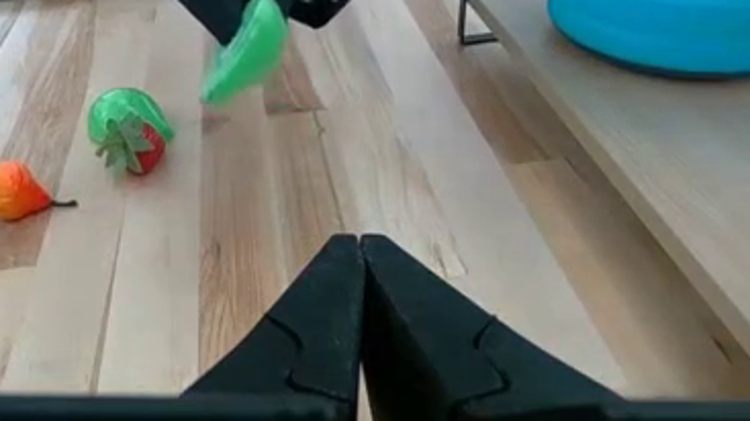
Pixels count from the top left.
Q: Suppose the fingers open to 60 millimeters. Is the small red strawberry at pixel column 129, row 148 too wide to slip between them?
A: Nope
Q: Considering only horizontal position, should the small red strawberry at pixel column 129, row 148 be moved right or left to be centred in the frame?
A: Right
